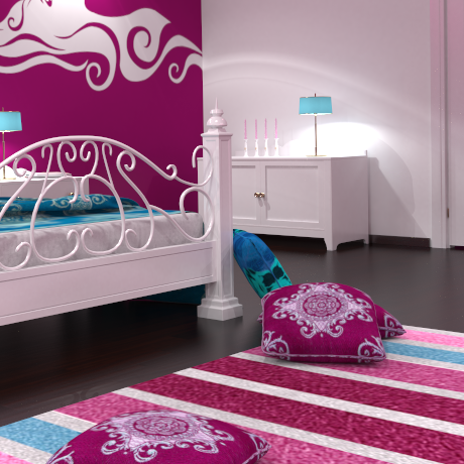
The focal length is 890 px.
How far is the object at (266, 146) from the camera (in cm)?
654.4
